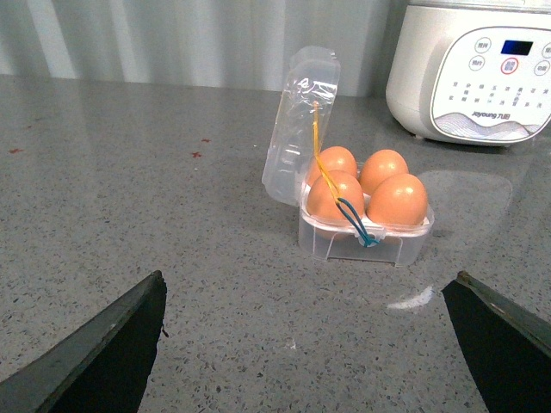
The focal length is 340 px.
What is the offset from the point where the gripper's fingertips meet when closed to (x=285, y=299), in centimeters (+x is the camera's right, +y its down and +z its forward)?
(-0.2, 3.5, 11.9)

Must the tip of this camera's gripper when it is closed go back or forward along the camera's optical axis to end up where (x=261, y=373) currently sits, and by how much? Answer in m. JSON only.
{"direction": "forward", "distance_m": 0.076}

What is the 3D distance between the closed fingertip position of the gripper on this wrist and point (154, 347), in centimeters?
4.5

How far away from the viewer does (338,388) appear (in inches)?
6.78

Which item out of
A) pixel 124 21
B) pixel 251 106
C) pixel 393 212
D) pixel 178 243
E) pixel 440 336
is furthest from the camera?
pixel 124 21

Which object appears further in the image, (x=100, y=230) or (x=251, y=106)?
(x=251, y=106)

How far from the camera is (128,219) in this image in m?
0.29

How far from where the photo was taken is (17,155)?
382 millimetres

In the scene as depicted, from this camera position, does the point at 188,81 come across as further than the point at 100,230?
Yes

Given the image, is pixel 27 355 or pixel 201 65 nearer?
pixel 27 355

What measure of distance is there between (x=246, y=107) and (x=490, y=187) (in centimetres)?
38.5

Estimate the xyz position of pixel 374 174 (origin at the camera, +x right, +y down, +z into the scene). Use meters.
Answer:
(0.080, -0.030, 0.276)

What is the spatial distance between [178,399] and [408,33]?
498 mm

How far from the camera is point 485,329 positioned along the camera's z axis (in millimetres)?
84

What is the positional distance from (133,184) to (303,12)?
0.48 meters

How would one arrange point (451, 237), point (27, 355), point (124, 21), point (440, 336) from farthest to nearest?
point (124, 21)
point (451, 237)
point (440, 336)
point (27, 355)

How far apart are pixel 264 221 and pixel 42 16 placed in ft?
2.21

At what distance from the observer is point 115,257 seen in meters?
0.25

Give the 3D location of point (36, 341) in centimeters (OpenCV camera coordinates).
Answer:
(-13.1, 7.1, 18.7)

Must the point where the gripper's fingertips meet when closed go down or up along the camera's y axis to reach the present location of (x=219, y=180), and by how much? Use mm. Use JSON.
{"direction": "up", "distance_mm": 54}

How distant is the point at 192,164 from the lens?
1.251ft

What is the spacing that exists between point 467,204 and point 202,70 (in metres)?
0.56

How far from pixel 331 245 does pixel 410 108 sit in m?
0.30

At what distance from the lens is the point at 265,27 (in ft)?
2.10

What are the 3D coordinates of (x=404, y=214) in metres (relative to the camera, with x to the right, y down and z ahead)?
(0.088, 0.002, 0.234)

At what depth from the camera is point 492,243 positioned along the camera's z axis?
28.5 centimetres

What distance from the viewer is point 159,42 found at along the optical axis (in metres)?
0.66
